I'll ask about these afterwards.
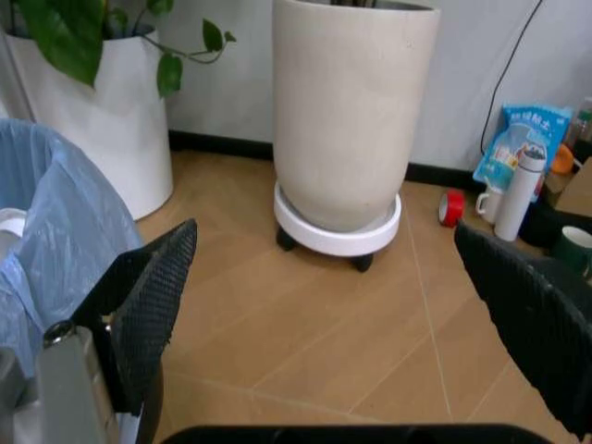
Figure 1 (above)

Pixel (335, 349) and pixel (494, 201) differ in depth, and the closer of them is pixel (335, 349).
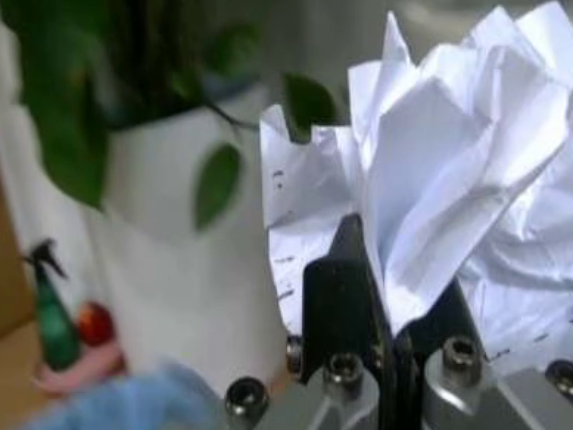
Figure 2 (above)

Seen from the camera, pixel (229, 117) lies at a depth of 72 centimeters.
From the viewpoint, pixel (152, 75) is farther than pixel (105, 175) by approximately 17 centimeters.
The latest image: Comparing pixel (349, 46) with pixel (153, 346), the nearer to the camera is pixel (153, 346).
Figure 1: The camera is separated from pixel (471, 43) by 102 centimeters.
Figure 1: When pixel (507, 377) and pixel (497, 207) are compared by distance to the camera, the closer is pixel (507, 377).
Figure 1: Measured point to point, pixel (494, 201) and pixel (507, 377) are 51 centimeters apart.
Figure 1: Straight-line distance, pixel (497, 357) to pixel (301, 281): 48 centimeters.
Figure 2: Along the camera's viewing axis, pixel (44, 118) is 64 centimeters out.
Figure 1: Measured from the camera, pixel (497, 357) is 68 centimeters away.
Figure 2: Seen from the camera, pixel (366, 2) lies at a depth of 95 centimeters.
